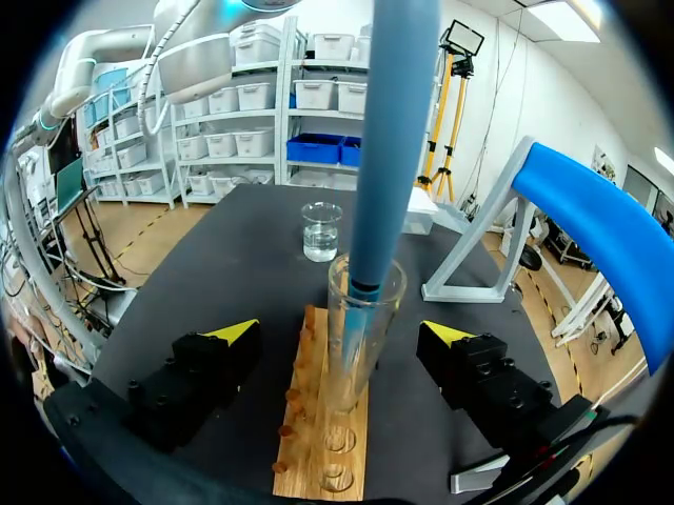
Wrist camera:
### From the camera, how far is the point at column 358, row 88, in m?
Around 1.253 meters.

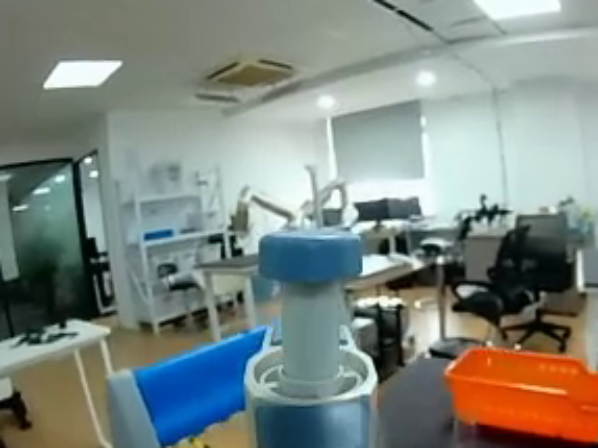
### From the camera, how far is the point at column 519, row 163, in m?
Around 4.860 meters.

